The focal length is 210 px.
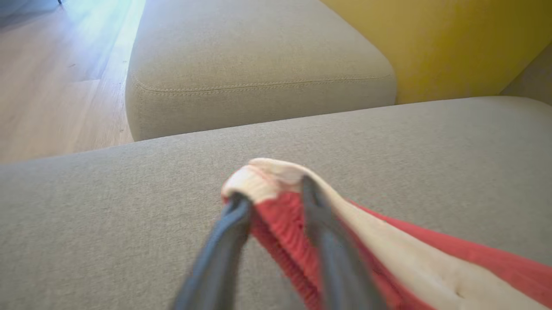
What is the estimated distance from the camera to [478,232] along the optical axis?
17.6 cm

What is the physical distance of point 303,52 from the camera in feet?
1.407

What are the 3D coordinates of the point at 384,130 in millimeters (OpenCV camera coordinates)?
(137, -22, 261)

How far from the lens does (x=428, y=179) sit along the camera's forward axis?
211mm

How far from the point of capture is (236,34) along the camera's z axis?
436 millimetres

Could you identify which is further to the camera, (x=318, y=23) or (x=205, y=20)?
(x=318, y=23)

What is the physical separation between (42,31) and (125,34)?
431mm

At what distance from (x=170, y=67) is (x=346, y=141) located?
30.9 centimetres

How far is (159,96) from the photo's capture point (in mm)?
343

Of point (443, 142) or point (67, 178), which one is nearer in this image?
point (67, 178)

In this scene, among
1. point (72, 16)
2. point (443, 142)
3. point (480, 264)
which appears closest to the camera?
point (480, 264)

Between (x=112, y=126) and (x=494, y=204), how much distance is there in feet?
2.965

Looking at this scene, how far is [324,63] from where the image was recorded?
0.430 m

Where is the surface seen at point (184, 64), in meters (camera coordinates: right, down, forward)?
(-0.154, -0.145, 0.360)

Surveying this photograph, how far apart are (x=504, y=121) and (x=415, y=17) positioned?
0.881 feet

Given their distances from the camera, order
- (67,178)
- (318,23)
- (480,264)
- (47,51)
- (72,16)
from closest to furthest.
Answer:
1. (480,264)
2. (67,178)
3. (318,23)
4. (47,51)
5. (72,16)

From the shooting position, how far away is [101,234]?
0.148 meters

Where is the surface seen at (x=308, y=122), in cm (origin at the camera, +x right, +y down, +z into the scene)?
(4.2, -3.1, 26.0)

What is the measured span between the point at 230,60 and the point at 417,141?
319mm

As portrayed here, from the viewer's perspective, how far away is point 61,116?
2.223 ft

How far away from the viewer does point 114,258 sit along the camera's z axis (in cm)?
13.9

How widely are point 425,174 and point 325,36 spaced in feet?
1.348

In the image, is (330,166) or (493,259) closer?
(493,259)
